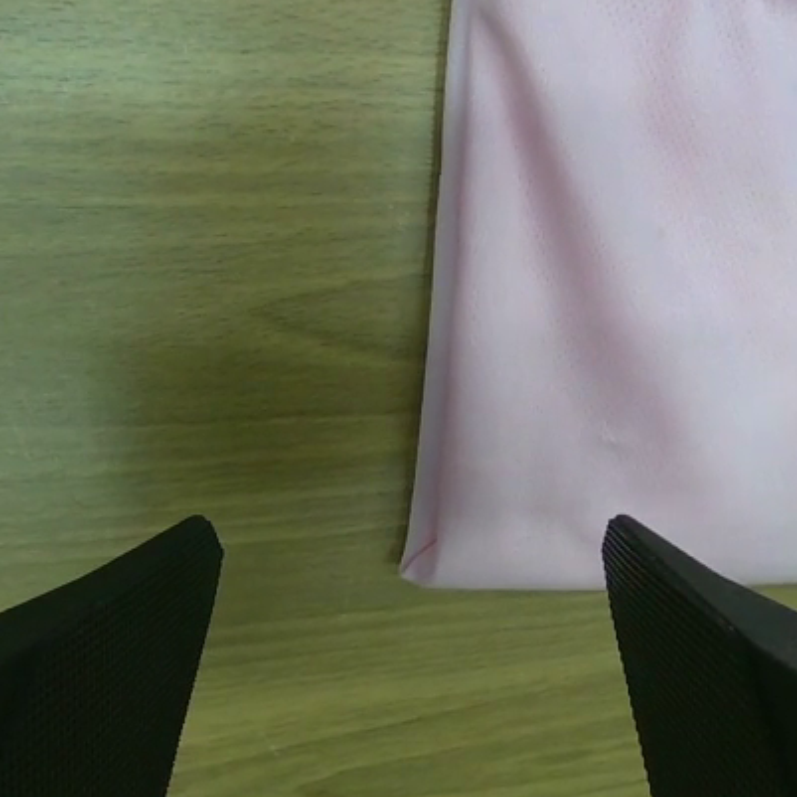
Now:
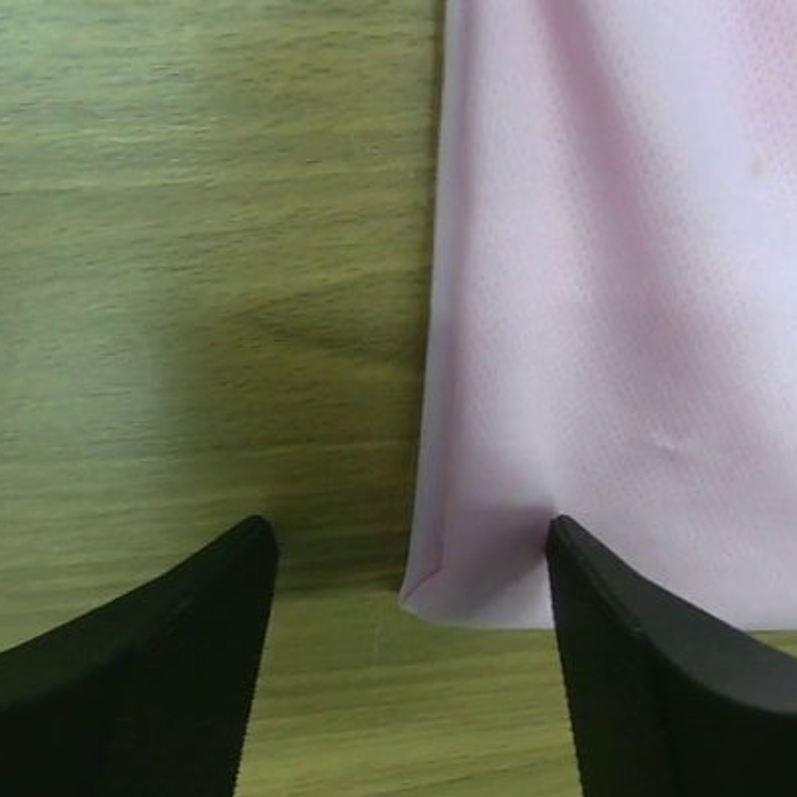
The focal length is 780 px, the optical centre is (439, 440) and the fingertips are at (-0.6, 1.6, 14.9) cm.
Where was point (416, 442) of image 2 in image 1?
[407, 431]
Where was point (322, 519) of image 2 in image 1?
[306, 482]
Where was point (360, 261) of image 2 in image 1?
[350, 270]
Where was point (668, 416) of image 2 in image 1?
[611, 417]
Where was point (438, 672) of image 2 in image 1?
[399, 619]
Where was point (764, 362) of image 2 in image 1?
[676, 374]
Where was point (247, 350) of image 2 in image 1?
[257, 338]
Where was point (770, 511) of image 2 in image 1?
[685, 489]
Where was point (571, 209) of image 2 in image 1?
[536, 266]
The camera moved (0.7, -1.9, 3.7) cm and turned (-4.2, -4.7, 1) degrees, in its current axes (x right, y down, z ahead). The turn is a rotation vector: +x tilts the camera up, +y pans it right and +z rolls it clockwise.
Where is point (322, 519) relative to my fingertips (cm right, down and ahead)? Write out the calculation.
In image 1: (306, 482)
Lens distortion: small
Corrected for the turn = (306, 482) rotated by (4.2, 4.7, -1) degrees = (371, 426)
Shift in y = 426 - 519 = -93 px
Pixels from centre = 426 - 440 = -14 px
Depth = (focal length * move down - pixels from centre * move ahead) / shift = (780 * (-1.9) - (-14) * 3.7) / (-93) = (-1482 - (-51.8)) / (-93) = -1430.2 / (-93) = 15.4 cm
Right of the camera = (x - centre x) * depth / focal length = (322 - 439) * 15.4 / 780 = -2.3 cm
Down from the camera = (y - centre y) * depth / focal length = (519 - 440) * 15.4 / 780 = 1.6 cm
Offset = (right, down, depth) - fingertips = (-2.3, 1.6, 15.4) - (-0.6, 1.6, 14.9) = (-1.7, 0.0, 0.5) cm
Would closing now pinch that exact spot? yes
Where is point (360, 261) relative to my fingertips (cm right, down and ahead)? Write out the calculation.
In image 1: (350, 270)
Lens distortion: small
Corrected for the turn = (350, 270) rotated by (4.2, 4.7, -1) degrees = (410, 211)
Shift in x = 410 - 360 = 50 px
Pixels from centre = 410 - 439 = -29 px
Depth = (focal length * move right - pixels from centre * move ahead) / shift = (780 * 0.7 - (-29) * 3.7) / 50 = (546 - (-107.3)) / 50 = 653.3 / 50 = 13.1 cm
Right of the camera = (x - centre x) * depth / focal length = (360 - 439) * 13.1 / 780 = -1.3 cm
Down from the camera = (y - centre y) * depth / focal length = (261 - 440) * 13.1 / 780 = -3.0 cm
Offset = (right, down, depth) - fingertips = (-1.3, -3.0, 13.1) - (-0.6, 1.6, 14.9) = (-0.7, -4.6, -1.8) cm
Would closing now pinch that exact spot? no
